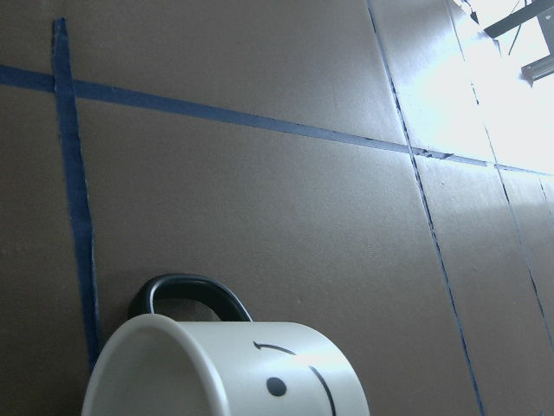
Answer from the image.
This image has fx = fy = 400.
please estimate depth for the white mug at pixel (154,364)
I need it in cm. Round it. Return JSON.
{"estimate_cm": 16}

